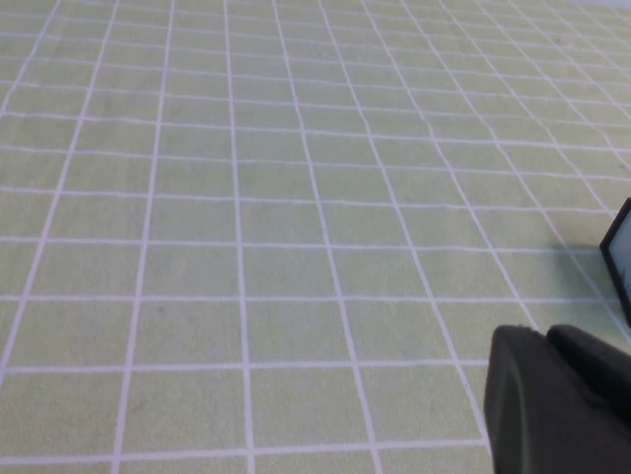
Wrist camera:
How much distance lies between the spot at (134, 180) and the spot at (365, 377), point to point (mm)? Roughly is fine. ~181 mm
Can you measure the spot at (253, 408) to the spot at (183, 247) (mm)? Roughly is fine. ~104 mm
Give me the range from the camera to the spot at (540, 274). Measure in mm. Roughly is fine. ~339 mm
